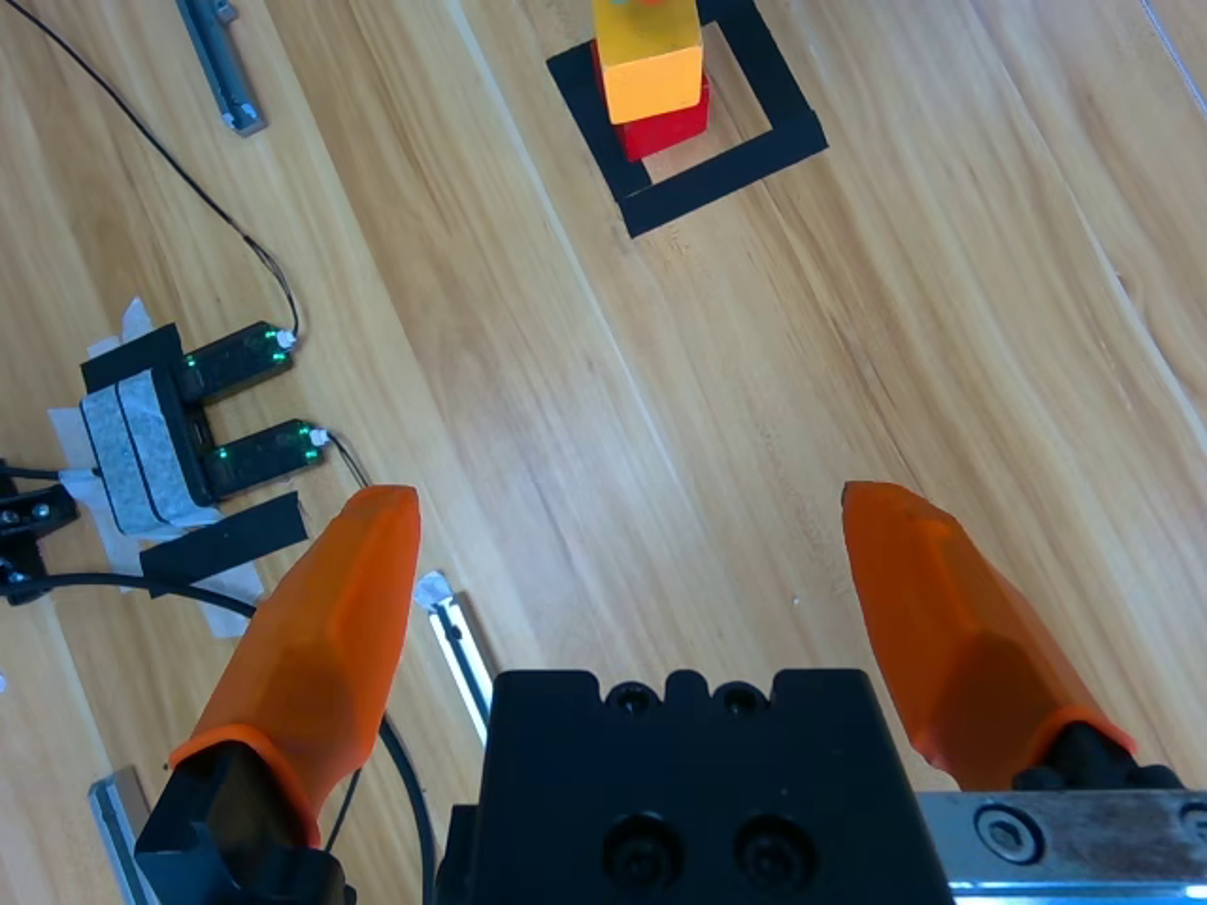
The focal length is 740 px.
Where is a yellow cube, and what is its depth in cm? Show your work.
Location: (651, 46)
Edges: (600, 62), (702, 52)
Span in pixels = sqrt((702 - 600)^2 + (62 - 52)^2) = 102 px
True span ≈ 3.8 cm
Distance = focal length * true span / span in pixels = 740 * 3.8 / 102 = 27.6 cm
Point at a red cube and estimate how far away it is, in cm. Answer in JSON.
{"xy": [647, 136], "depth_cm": 33.7}
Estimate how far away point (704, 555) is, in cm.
34.1
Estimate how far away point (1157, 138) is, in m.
0.330
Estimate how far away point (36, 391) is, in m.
0.381
